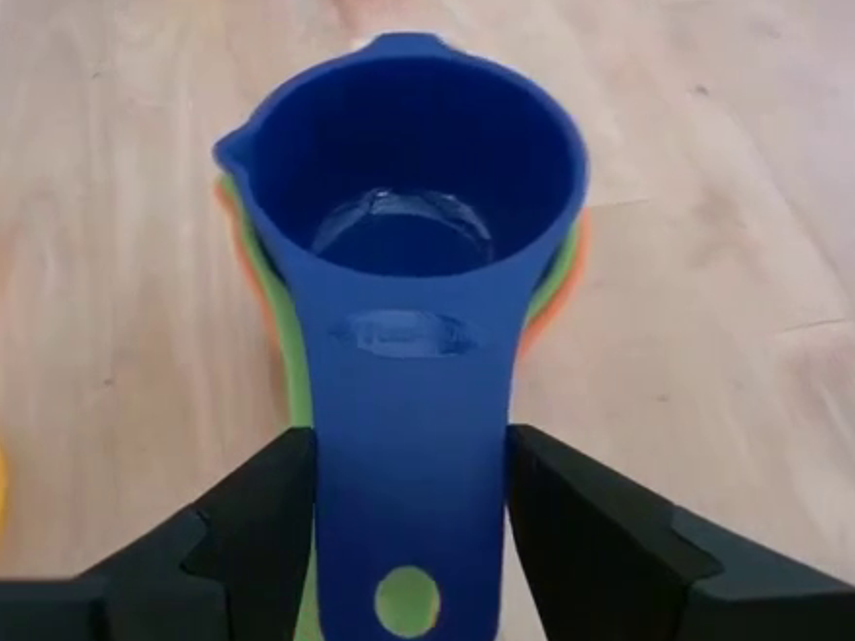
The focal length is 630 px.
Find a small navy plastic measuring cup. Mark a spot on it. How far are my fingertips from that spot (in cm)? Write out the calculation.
Where the fingertips would meet: at (404, 451), depth ~ 10.9 cm
Small navy plastic measuring cup: at (405, 164), depth ~ 14.3 cm
Forward = object depth - fingertip depth = 14.3 - 10.9 = 3.4 cm
Right of the fingertips ~ 0.3 cm
Down from the fingertips ~ -5.9 cm
Straight-line distance = sqrt(forward**2 + right**2 + down**2) = sqrt(3.4**2 + 0.3**2 + (-5.9)**2) = 6.8 cm
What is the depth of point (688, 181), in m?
0.219
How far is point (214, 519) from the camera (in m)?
0.071
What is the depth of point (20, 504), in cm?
16.5
